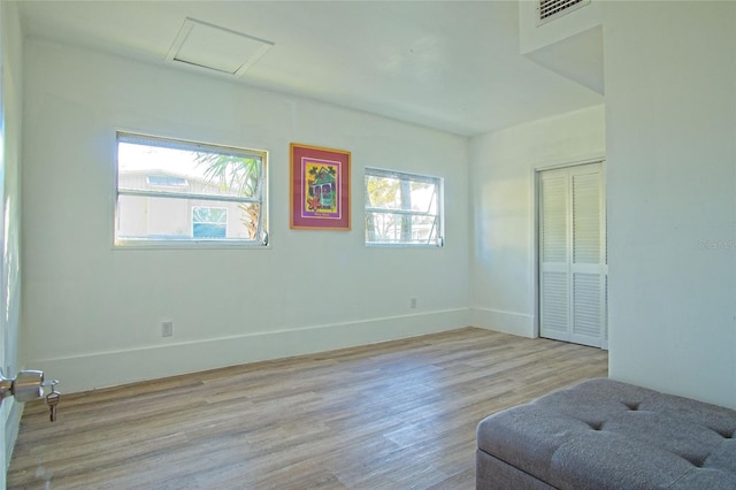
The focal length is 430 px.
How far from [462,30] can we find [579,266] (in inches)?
116

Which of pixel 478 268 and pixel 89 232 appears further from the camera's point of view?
pixel 478 268

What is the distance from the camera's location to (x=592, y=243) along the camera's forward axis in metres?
4.51

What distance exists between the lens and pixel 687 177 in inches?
68.2

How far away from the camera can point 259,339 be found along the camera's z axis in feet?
12.6

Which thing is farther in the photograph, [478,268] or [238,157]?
[478,268]

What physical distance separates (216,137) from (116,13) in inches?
46.2

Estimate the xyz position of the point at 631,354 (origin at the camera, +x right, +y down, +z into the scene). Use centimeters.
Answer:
(117, 49, 189)

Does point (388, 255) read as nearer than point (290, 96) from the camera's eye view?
No

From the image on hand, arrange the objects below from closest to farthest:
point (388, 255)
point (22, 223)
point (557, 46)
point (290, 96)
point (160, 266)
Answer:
point (557, 46)
point (22, 223)
point (160, 266)
point (290, 96)
point (388, 255)

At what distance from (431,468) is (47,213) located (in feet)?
9.93

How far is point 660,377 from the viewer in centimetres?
180

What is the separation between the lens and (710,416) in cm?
146

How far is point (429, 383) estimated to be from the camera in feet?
10.7

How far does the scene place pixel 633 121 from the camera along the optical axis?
1.89 m

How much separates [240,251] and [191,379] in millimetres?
1120

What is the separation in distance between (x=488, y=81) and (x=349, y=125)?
1.48 metres

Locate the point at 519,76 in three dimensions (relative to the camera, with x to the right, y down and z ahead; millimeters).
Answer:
(1271, -1416, 3588)

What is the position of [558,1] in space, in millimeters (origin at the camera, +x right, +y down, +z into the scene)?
(1004, -1283, 2252)

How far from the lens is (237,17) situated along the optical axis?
2.68 m

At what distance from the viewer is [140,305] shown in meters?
3.34

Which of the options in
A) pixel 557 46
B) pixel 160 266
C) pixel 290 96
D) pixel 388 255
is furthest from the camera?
pixel 388 255

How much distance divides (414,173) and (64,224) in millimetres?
3459
